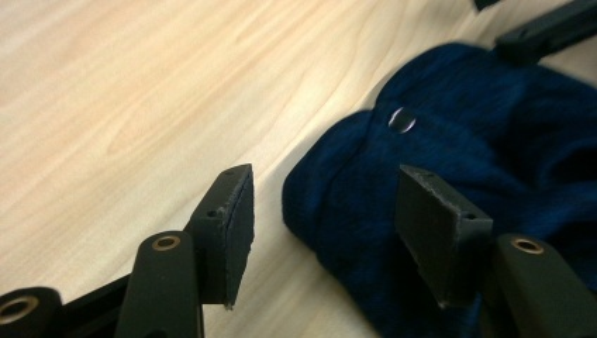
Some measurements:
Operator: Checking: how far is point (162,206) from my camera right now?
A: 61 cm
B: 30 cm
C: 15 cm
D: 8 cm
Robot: C
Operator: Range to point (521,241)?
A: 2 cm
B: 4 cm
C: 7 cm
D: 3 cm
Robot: C
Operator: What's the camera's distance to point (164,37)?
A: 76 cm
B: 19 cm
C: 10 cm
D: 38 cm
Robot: B
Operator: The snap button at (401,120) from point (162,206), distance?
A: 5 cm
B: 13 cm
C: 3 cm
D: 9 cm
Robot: B
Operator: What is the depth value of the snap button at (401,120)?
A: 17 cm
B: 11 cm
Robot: A
